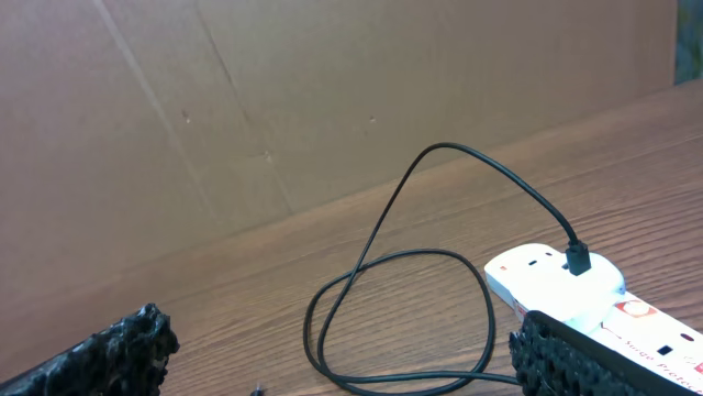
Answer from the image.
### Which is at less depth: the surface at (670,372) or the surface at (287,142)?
The surface at (670,372).

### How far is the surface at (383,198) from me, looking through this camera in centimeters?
58.9 cm.

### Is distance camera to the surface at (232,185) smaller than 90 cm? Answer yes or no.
Yes.

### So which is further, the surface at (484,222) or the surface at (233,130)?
The surface at (233,130).

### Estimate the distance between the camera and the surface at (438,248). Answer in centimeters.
42.3 cm.

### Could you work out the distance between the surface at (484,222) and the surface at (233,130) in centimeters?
42.8 cm.

